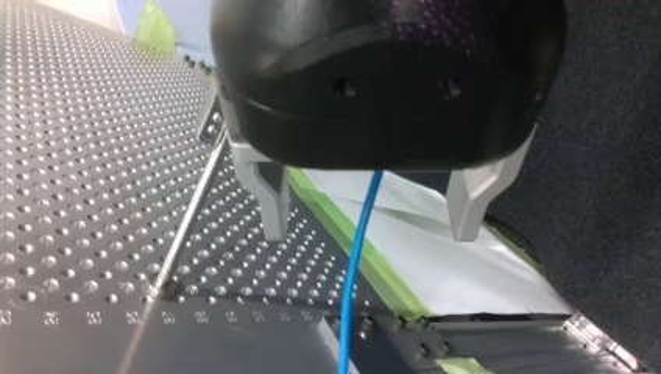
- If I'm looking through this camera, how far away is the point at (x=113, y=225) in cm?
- Approx. 32.6cm.
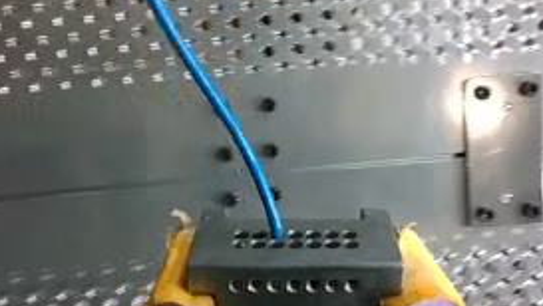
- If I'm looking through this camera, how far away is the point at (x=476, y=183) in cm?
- Approx. 39.5cm.
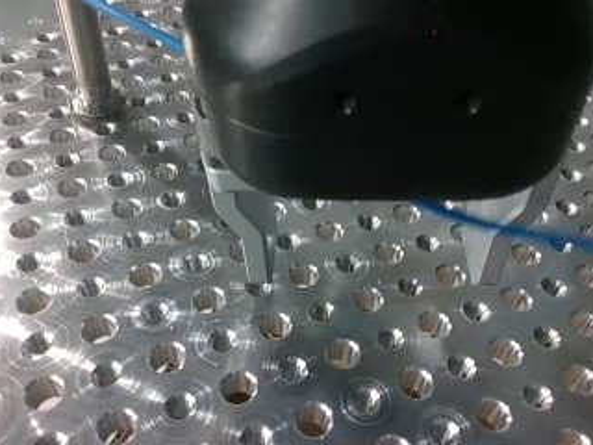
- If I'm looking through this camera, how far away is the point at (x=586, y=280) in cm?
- Approx. 17.1cm.
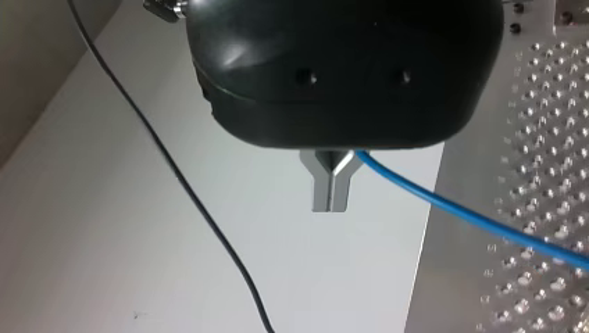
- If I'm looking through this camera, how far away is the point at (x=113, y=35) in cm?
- Approx. 87.6cm.
